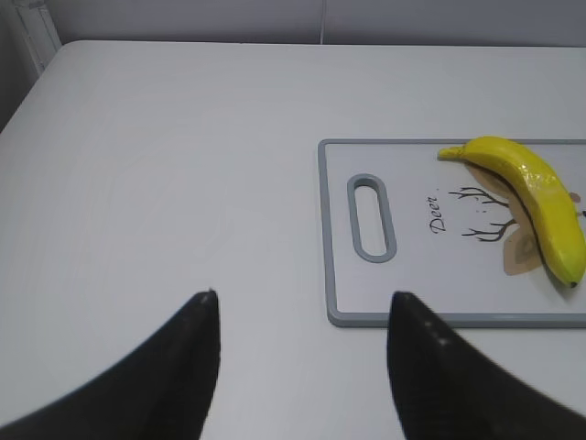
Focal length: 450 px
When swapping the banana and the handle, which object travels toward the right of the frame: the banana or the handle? The handle.
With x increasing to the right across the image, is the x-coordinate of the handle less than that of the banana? Yes.
